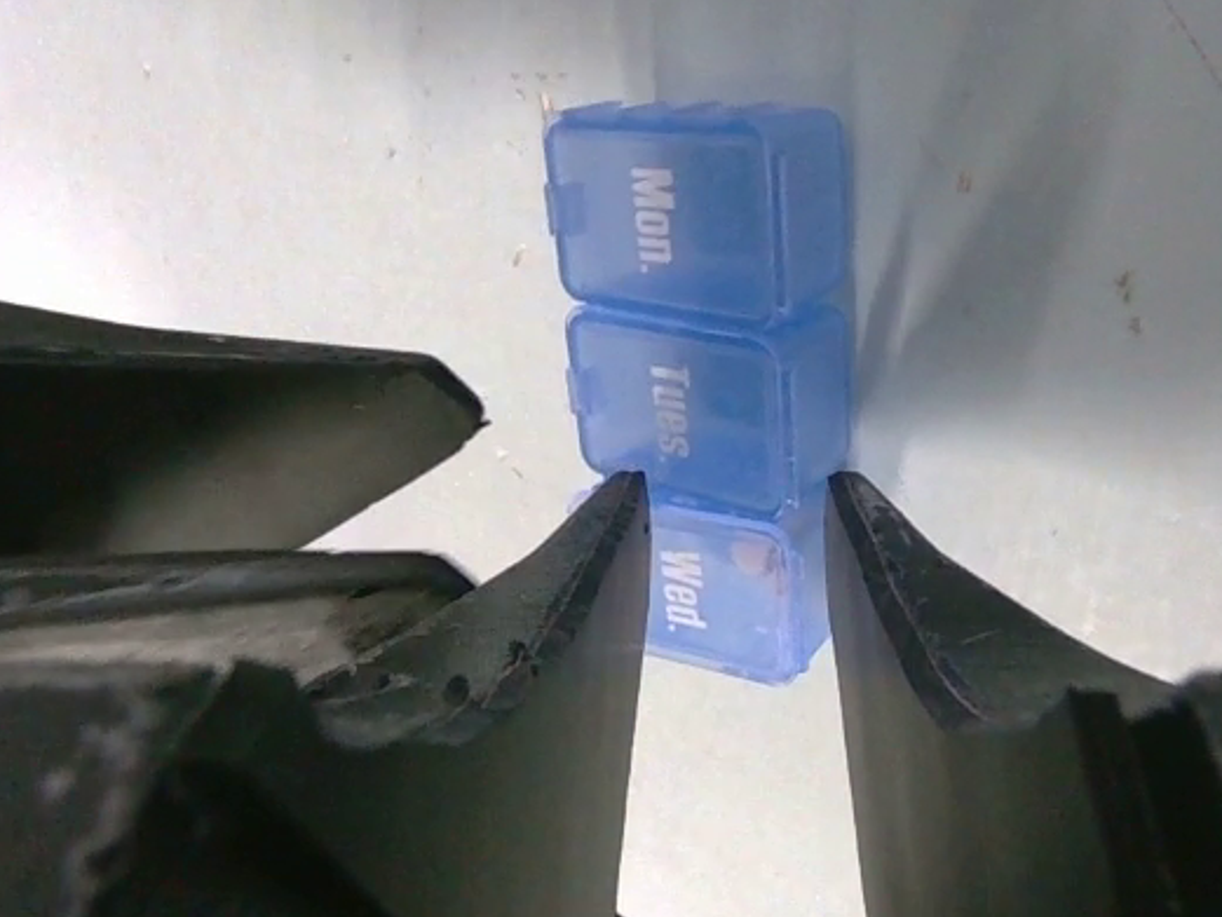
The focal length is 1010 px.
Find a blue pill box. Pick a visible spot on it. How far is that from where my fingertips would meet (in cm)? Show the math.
Where the fingertips would meet: at (736, 493), depth ≈ 14.9 cm
Blue pill box: at (693, 191), depth ≈ 13.2 cm
Ahead = object depth - fingertip depth = 13.2 - 14.9 = -1.7 cm
Right of the fingertips ≈ -0.6 cm
Down from the fingertips ≈ -4.1 cm
Straight-line distance = √(ahead² + right² + down²) = √((-1.7)² + (-0.6)² + (-4.1)²) = 4.5 cm
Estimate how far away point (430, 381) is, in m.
0.14
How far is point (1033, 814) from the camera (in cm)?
4.9
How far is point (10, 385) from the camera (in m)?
0.12
